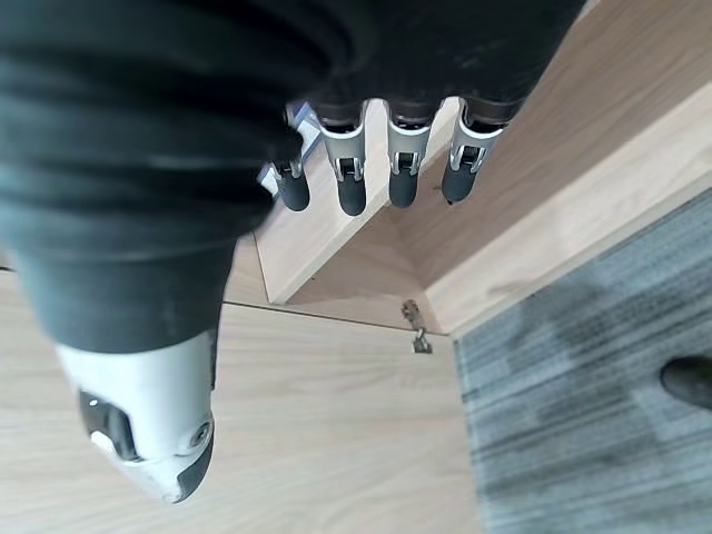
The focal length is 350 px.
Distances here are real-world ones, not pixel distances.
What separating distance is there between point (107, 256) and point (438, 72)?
0.068 m

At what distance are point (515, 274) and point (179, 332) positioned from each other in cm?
60.4

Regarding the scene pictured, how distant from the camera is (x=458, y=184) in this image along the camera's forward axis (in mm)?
168

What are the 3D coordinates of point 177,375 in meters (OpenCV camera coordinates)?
(-0.030, 0.017, 0.066)

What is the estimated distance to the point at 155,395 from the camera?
0.065 metres

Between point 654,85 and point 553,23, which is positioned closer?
point 553,23

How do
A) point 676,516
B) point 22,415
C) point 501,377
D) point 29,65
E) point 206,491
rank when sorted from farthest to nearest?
point 501,377 > point 676,516 > point 206,491 > point 22,415 > point 29,65

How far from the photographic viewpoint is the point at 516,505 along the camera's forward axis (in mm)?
583

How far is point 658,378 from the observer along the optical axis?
19.07 inches

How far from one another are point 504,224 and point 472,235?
57 millimetres

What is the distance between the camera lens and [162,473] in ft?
0.258

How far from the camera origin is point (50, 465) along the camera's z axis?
0.223 m

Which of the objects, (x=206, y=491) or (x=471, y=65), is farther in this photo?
(x=206, y=491)

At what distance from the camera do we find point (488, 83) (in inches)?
3.03

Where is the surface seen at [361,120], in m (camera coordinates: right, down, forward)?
(0.008, -0.056, 0.121)

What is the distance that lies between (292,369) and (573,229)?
0.462 metres

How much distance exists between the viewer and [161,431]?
7.0cm

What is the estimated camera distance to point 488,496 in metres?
0.595

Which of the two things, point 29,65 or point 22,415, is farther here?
point 22,415

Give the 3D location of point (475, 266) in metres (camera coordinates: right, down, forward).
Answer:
(0.245, -0.031, 0.623)

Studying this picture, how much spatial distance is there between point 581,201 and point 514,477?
1.509 ft

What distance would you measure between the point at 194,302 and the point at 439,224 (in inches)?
26.38

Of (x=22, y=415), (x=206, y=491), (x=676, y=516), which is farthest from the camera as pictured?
(x=676, y=516)
